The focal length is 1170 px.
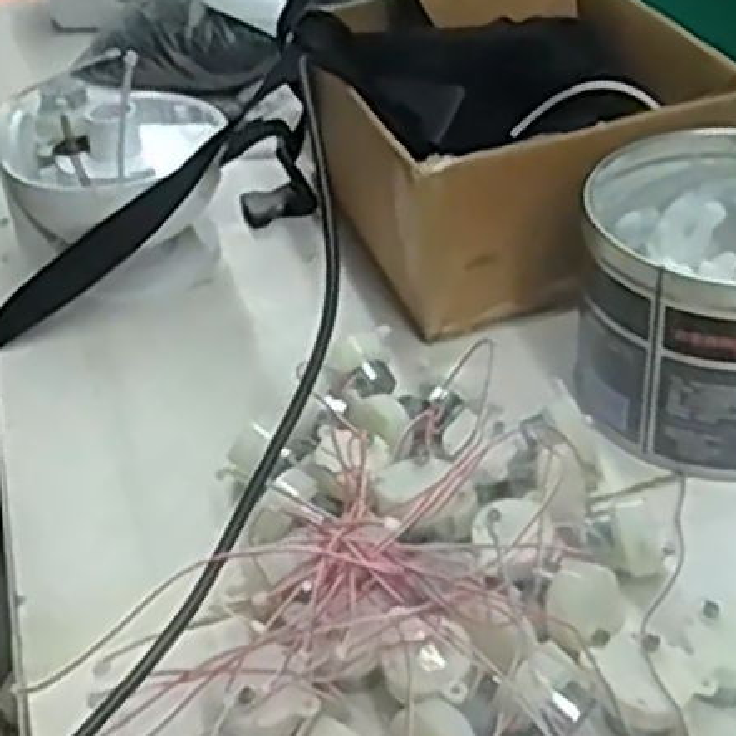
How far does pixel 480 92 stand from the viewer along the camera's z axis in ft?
2.19

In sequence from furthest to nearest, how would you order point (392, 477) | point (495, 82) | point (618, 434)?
point (495, 82), point (618, 434), point (392, 477)

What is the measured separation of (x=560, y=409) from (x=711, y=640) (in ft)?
0.42

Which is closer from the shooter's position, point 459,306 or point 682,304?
point 682,304

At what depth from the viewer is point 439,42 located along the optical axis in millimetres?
675

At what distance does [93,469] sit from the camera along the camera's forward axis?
54.6 centimetres

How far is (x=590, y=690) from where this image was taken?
0.41m

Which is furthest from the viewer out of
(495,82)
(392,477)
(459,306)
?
(495,82)

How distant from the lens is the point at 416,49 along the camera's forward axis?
0.67 m

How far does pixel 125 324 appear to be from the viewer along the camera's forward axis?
62.0 centimetres

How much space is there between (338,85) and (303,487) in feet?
0.74

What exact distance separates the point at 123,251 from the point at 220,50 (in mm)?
237

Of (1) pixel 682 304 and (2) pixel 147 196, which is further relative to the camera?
(2) pixel 147 196

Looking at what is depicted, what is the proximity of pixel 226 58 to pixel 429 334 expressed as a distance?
299 millimetres

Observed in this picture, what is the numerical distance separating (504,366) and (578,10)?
0.25m

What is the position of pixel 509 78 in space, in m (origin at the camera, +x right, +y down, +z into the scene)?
(0.083, -0.169, 0.671)

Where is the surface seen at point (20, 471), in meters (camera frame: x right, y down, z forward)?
(-0.159, 0.047, 0.547)

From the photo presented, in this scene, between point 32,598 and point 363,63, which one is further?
point 363,63

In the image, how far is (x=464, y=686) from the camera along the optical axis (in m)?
0.41

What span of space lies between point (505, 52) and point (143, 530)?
352 mm

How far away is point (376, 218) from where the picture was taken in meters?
0.60

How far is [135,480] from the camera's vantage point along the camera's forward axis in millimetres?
539

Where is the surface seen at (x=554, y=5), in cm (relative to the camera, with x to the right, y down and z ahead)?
(11.3, -22.1, 69.6)
